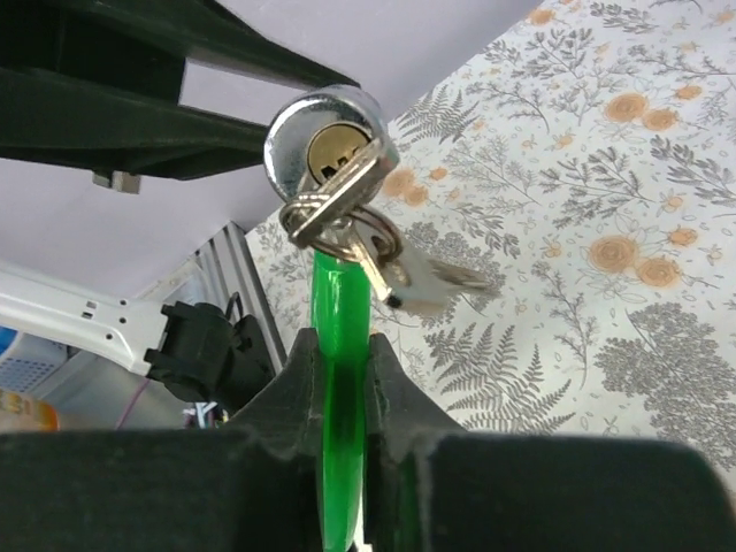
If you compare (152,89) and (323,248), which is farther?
(152,89)

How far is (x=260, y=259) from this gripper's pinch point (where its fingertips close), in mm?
571

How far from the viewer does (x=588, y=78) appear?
1.901 ft

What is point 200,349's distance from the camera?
0.470m

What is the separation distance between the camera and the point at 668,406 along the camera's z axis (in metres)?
0.375

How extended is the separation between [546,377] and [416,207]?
0.261 meters

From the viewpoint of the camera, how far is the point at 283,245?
0.690 m

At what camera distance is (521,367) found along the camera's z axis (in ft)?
1.451

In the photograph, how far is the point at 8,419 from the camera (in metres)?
0.662

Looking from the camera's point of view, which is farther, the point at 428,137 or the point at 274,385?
the point at 428,137

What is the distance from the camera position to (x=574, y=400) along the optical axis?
0.407m

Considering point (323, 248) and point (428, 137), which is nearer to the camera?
point (323, 248)

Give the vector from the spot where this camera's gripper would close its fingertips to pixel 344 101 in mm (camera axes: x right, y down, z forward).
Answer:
(1, -54, -51)

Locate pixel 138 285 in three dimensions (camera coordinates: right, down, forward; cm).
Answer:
(-37.5, 1.6, 79.7)

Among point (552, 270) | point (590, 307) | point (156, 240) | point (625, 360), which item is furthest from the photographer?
point (156, 240)

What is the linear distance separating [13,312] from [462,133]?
52.0cm

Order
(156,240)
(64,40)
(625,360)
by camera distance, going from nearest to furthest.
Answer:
(64,40), (625,360), (156,240)

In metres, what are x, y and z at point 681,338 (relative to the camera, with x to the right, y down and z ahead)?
(0.245, 0.049, 0.394)

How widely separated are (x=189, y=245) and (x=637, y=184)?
0.623 m

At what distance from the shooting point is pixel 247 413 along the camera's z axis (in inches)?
3.38

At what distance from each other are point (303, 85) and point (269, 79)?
0.033 ft

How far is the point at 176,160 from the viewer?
180 mm

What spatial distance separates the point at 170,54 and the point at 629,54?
577 mm

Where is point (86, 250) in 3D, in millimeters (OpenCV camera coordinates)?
(-418, -39, 721)

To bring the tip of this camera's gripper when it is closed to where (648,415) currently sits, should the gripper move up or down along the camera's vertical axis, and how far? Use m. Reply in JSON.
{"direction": "down", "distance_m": 0.085}

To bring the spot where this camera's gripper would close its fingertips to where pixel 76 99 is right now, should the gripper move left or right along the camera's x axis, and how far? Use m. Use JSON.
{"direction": "left", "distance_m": 0.072}

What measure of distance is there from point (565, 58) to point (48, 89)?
625 millimetres
